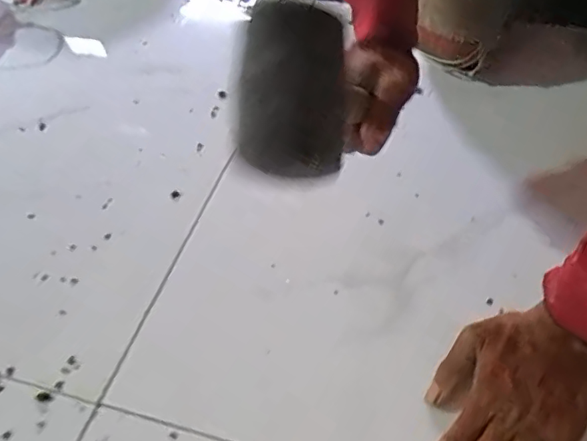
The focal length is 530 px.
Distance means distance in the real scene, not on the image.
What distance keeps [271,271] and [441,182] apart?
20.1 cm

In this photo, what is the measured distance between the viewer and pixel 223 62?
725mm

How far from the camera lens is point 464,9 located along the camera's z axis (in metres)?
0.56

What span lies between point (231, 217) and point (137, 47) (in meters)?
0.36

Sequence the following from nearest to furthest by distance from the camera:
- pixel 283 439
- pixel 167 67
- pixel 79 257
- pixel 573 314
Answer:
1. pixel 573 314
2. pixel 283 439
3. pixel 79 257
4. pixel 167 67

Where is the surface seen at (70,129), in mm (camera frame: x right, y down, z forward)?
(-278, -118, 704)

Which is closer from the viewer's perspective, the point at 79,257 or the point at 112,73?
the point at 79,257

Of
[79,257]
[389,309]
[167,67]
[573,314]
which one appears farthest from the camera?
[167,67]

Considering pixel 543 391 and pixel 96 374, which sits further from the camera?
pixel 96 374

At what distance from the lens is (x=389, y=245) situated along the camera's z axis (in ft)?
1.73

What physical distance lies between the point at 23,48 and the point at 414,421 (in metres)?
0.74

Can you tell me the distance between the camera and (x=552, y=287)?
1.272 feet

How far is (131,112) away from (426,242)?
0.42 metres

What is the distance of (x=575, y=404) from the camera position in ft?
1.29

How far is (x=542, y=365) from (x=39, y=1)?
0.89 m

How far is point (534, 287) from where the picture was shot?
0.47m

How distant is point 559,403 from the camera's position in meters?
0.39

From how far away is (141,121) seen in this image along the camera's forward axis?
2.262 ft

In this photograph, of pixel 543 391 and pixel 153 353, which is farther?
pixel 153 353

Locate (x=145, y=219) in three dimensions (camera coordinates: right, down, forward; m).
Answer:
(-0.155, -0.004, 0.595)

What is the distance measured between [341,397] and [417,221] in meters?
0.19

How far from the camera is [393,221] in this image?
53.8 cm

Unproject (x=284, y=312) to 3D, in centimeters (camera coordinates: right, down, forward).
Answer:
(-0.5, 8.3, 50.5)
